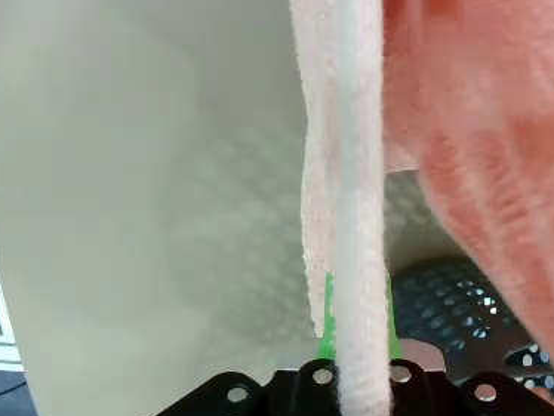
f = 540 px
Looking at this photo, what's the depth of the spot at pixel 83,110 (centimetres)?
Looks like 44.9cm.
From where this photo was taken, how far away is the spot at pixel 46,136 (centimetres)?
Its depth is about 45.3cm.
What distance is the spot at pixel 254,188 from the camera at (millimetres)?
It's roughly 485mm from the lens.
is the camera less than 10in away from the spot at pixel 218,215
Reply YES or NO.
NO.
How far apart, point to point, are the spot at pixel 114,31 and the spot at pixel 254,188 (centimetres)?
approx 18.6cm
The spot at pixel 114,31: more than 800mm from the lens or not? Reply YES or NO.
NO.
